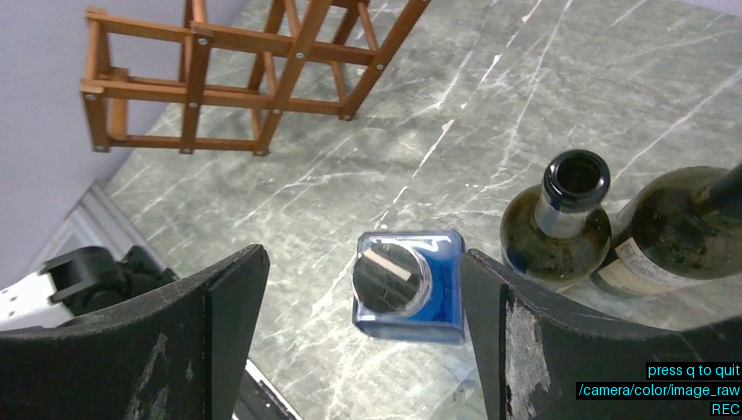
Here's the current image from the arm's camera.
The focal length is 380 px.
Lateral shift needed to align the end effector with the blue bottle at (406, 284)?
Maybe 18 mm to the right.
